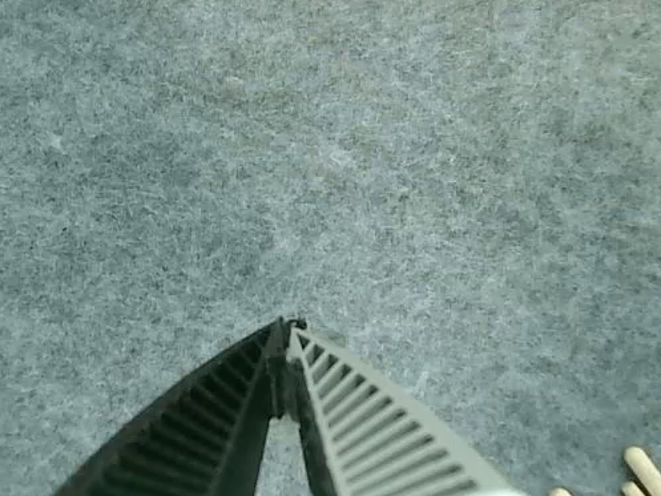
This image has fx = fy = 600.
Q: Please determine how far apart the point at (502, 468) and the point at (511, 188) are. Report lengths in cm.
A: I get 8.1 centimetres.
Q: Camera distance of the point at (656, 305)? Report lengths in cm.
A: 17.7 centimetres or so.
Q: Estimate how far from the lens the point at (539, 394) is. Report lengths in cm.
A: The depth is 17.2 centimetres.
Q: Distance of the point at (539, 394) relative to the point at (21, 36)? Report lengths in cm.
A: Approximately 19.5 centimetres.
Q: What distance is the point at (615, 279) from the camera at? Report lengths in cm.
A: Depth: 17.8 centimetres.
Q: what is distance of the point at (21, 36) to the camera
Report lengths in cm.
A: I'd say 19.4 centimetres.
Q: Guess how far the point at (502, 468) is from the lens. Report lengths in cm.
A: It's about 16.9 centimetres away.
